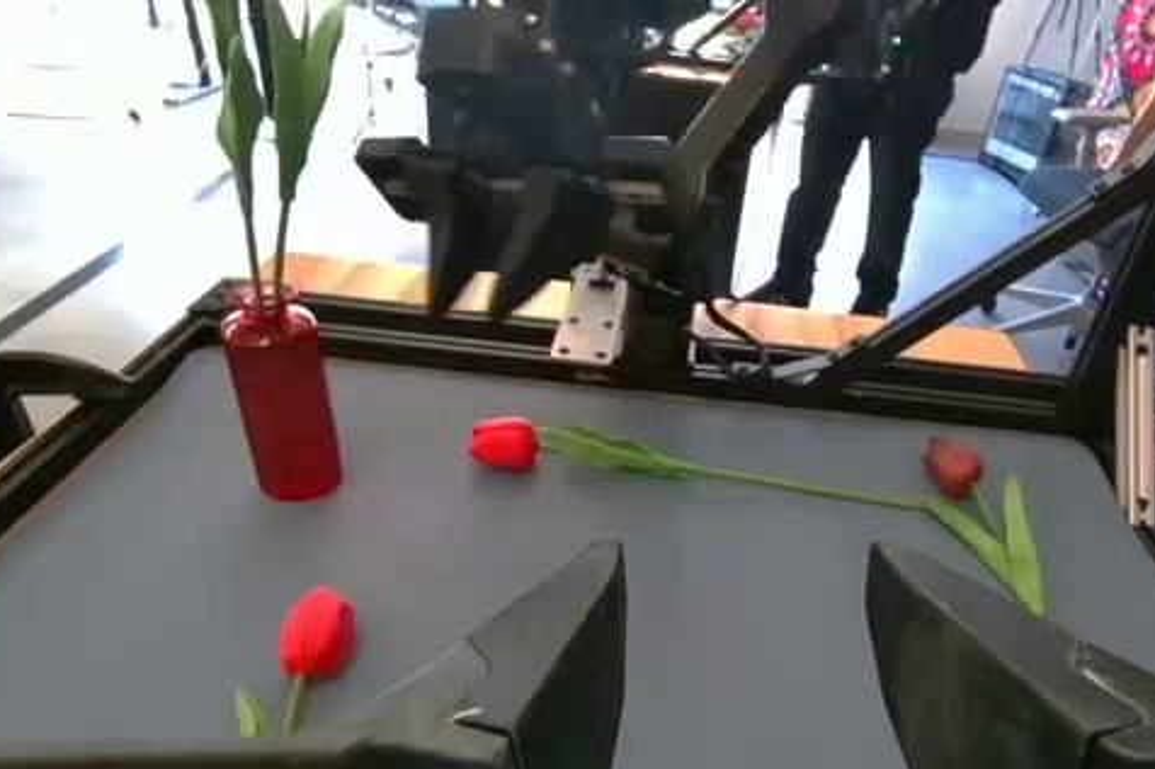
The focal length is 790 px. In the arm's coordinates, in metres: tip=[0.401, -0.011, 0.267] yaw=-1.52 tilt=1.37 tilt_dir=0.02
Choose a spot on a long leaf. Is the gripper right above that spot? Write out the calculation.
Long leaf: pixel (1025, 578)
Where the gripper would land: below the image
Gap right in the image ≈ 0.239 m
Gap up in the image ≈ 0.293 m
Image right, in the arm's axes = (cos(yaw), sin(yaw)) = (cos(-1.52), sin(-1.52)) = (0.051, -0.999)
Image up, in the arm's axes = (-sin(yaw), cos(yaw)) = (0.999, 0.051)
Move = gap right × image right + gap up × image up = 0.239 × (0.051, -0.999) + 0.293 × (0.999, 0.051) = (0.305, -0.224) m
Goal = tip + move = (0.401, -0.011) + (0.305, -0.224) = (0.706, -0.235) m
Distance to move = √(0.305² + (-0.224)²) = 0.378 m
Lined up (within 0.02 m)? 0.378 ≥ 0.02, so no
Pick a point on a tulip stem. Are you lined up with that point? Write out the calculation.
Tulip stem: pixel (297, 682)
Where the gripper would land: below the image
Gap right in the image ≈ -0.167 m
Gap up in the image ≈ 0.180 m
Image right, in the arm's axes = (cos(yaw), sin(yaw)) = (cos(-1.52), sin(-1.52)) = (0.051, -0.999)
Image up, in the arm's axes = (-sin(yaw), cos(yaw)) = (0.999, 0.051)
Move = gap right × image right + gap up × image up = -0.167 × (0.051, -0.999) + 0.180 × (0.999, 0.051) = (0.171, 0.176) m
Goal = tip + move = (0.401, -0.011) + (0.171, 0.176) = (0.572, 0.165) m
Distance to move = √(0.171² + 0.176²) = 0.245 m
Lined up (within 0.02 m)? 0.245 ≥ 0.02, so no
